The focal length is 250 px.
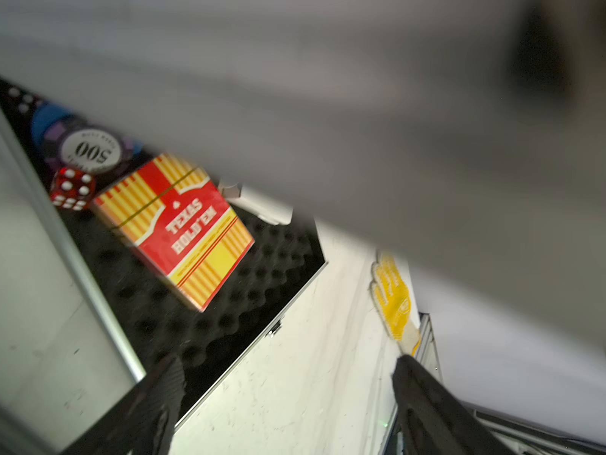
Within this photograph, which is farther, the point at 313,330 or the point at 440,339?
the point at 440,339

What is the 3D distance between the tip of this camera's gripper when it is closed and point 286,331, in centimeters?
19.9

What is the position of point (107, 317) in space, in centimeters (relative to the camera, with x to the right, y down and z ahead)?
(-12.5, 5.4, 15.9)

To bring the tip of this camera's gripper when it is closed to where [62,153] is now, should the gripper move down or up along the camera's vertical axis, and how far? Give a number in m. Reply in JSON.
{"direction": "up", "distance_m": 0.087}

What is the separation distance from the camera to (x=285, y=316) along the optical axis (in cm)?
28.5

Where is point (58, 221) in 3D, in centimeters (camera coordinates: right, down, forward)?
(-14.3, -0.3, 14.3)

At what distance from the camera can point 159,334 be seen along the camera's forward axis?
0.176 m

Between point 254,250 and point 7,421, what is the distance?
0.559 ft

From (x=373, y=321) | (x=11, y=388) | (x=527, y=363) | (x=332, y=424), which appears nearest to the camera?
(x=11, y=388)

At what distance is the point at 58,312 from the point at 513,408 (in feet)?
3.197

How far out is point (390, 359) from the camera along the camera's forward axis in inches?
19.69

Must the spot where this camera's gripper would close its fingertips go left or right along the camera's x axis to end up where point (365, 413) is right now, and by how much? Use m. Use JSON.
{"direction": "right", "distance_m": 0.101}

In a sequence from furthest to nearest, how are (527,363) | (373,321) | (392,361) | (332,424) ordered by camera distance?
1. (527,363)
2. (392,361)
3. (373,321)
4. (332,424)

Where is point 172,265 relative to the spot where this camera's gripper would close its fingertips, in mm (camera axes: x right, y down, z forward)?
(-79, -26, 64)

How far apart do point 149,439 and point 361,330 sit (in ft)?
1.259

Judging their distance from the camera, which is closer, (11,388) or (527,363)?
(11,388)

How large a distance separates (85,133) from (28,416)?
14.5 cm

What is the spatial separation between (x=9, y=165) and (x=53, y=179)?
1.9cm

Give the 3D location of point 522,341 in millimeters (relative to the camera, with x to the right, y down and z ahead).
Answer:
(510, 249, 618)

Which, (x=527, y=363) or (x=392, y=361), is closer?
(x=392, y=361)

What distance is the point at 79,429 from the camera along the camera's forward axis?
0.145 m

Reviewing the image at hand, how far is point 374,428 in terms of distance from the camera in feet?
1.408

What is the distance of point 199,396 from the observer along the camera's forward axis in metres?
0.196

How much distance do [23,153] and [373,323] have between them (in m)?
0.466

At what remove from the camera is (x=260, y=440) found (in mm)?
247

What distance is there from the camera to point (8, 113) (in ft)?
0.424

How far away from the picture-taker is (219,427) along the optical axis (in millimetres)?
215
